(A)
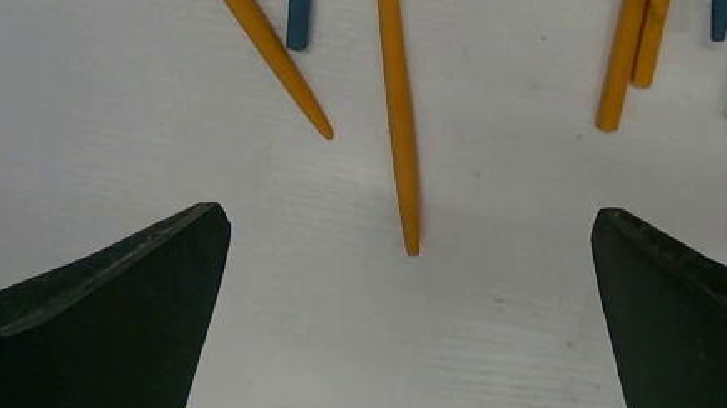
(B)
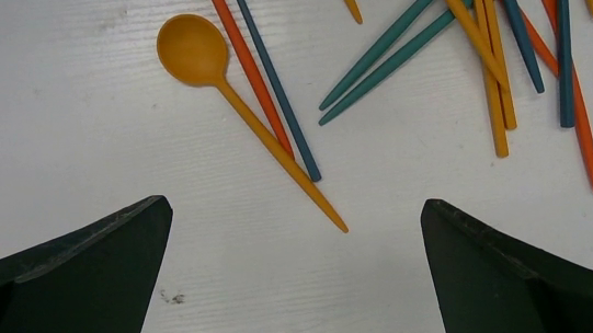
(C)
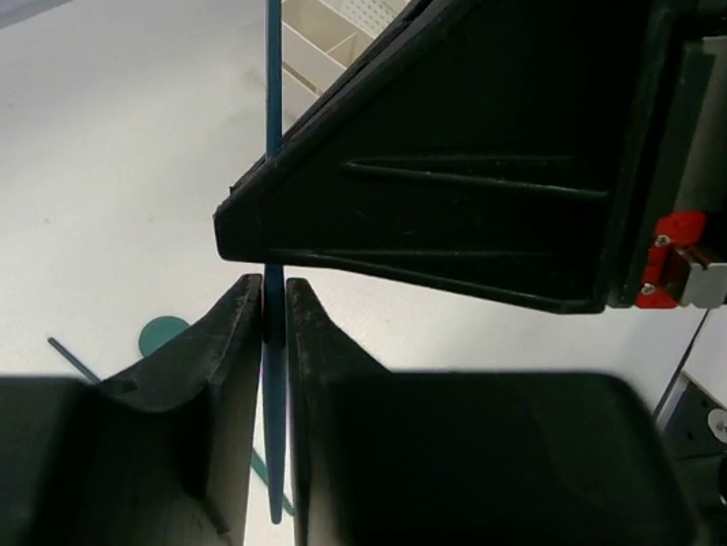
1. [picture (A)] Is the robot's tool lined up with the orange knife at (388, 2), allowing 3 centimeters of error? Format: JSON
{"result": true}
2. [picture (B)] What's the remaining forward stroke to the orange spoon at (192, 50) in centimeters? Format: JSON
{"result_cm": 14.0}
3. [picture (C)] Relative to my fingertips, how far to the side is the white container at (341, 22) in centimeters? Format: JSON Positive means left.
{"left_cm": -4.2}
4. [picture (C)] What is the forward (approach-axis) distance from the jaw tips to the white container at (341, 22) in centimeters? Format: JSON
{"result_cm": 32.5}
